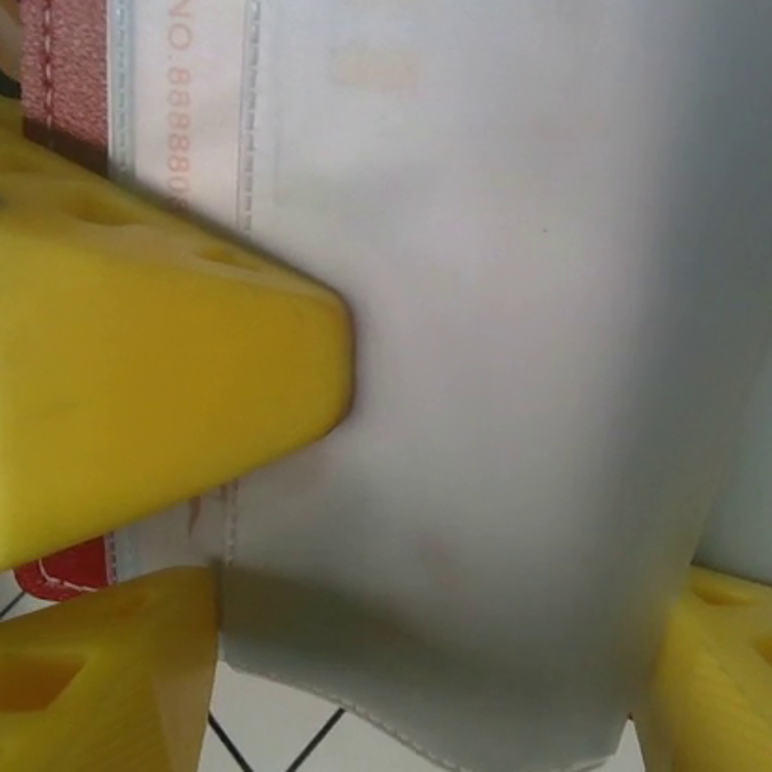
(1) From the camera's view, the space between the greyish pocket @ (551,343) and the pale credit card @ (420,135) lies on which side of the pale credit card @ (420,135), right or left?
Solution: right
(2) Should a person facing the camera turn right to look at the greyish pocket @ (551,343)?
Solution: no
